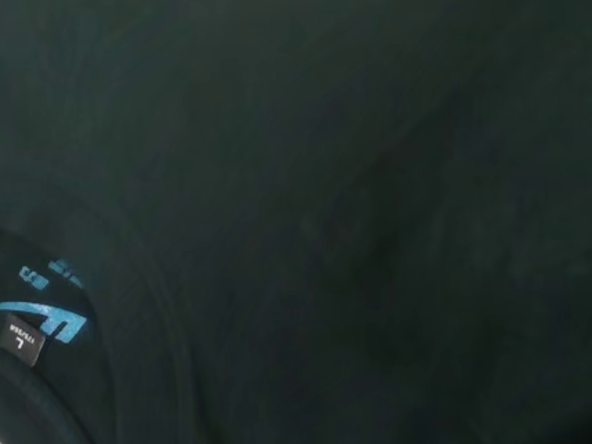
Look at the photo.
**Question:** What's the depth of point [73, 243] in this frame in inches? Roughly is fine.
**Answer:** About 11 inches.

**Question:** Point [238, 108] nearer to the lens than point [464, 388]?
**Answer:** No.

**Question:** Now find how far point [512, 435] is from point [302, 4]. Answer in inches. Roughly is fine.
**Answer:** About 6 inches.

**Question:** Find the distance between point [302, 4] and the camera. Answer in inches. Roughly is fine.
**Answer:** About 11 inches.

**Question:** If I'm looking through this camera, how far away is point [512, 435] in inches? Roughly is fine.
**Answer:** About 8 inches.

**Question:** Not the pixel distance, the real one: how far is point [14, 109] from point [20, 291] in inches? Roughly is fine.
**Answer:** About 3 inches.

